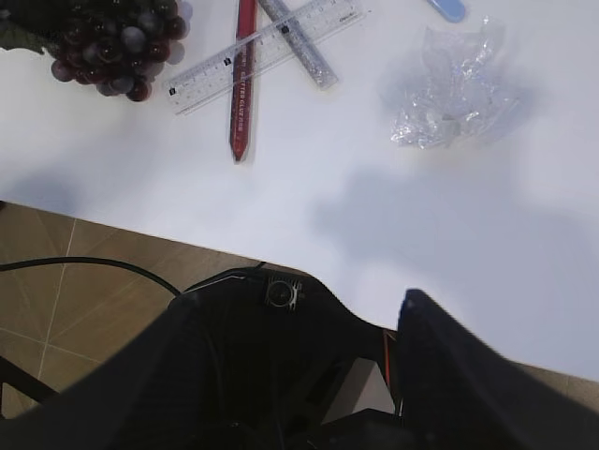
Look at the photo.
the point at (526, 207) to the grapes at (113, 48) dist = 309 mm
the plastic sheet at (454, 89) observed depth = 289 mm
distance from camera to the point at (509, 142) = 308 mm
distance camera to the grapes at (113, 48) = 338 mm
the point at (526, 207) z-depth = 301 mm
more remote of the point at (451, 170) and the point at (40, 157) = The point at (40, 157)
